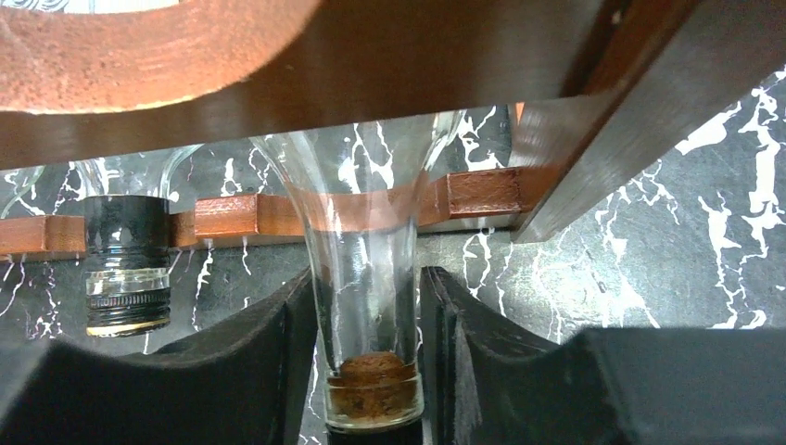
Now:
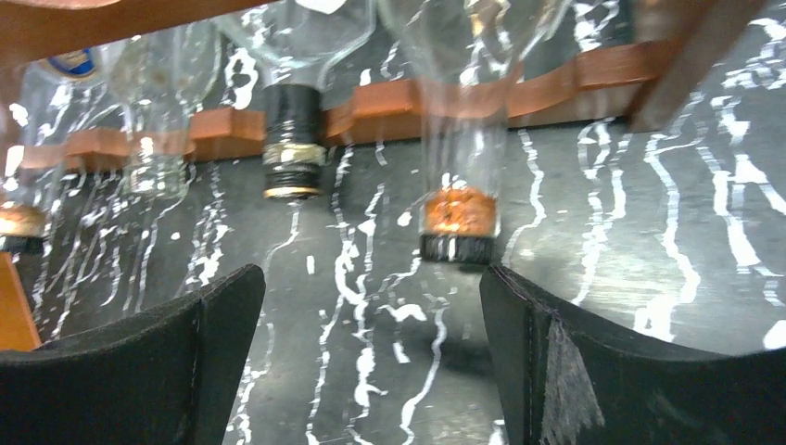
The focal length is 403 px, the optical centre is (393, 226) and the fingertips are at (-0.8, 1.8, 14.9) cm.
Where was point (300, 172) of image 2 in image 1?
[134, 305]
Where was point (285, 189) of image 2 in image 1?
[112, 328]
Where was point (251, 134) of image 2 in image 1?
[78, 246]
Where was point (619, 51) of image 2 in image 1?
[489, 175]
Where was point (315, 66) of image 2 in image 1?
[154, 167]
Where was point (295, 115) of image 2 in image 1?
[124, 233]
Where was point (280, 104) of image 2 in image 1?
[103, 221]
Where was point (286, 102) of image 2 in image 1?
[112, 218]
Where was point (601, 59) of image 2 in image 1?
[470, 184]
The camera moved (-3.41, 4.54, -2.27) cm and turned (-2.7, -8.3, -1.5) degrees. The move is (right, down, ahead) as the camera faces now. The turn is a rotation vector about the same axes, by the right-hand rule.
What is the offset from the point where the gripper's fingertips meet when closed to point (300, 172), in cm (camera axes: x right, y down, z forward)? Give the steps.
Match in image 1: (134, 305)
Lens distortion: small
With the camera's turn undone = (134, 305) rotated by (2.7, 8.3, 1.5) degrees = (210, 275)
Parallax in y = 275 - 172 = 103 px
Pixels from centre = 275 - 226 = 49 px
Depth = (focal length * move down - pixels from centre * move ahead) / parallax = (403 * 4.54 - 49 * (-2.27)) / 103 = (1829.62 - (-111.23)) / 103 = 1940.85 / 103 = 18.8 cm
Right of the camera = (x - centre x) * depth / focal length = (300 - 393) * 18.8 / 403 = -4.3 cm
Down from the camera = (y - centre y) * depth / focal length = (172 - 226) * 18.8 / 403 = -2.5 cm
Offset = (right, down, depth) - fingertips = (-4.3, -2.5, 18.8) - (-0.8, 1.8, 14.9) = (-3.5, -4.3, 3.9) cm
Would the fingertips close on that exact spot? no
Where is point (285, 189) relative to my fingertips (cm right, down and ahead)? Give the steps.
Match in image 1: (112, 328)
Lens distortion: small
With the camera's turn undone = (112, 328) rotated by (2.7, 8.3, 1.5) degrees = (191, 294)
Parallax in y = 294 - 189 = 105 px
Pixels from centre = 294 - 226 = 68 px
Depth = (focal length * move down - pixels from centre * move ahead) / parallax = (403 * 4.54 - 68 * (-2.27)) / 105 = (1829.62 - (-154.36)) / 105 = 1983.98 / 105 = 18.9 cm
Right of the camera = (x - centre x) * depth / focal length = (285 - 393) * 18.9 / 403 = -5.1 cm
Down from the camera = (y - centre y) * depth / focal length = (189 - 226) * 18.9 / 403 = -1.7 cm
Offset = (right, down, depth) - fingertips = (-5.1, -1.7, 18.9) - (-0.8, 1.8, 14.9) = (-4.3, -3.5, 4.0) cm
Would the fingertips close on that exact spot? no
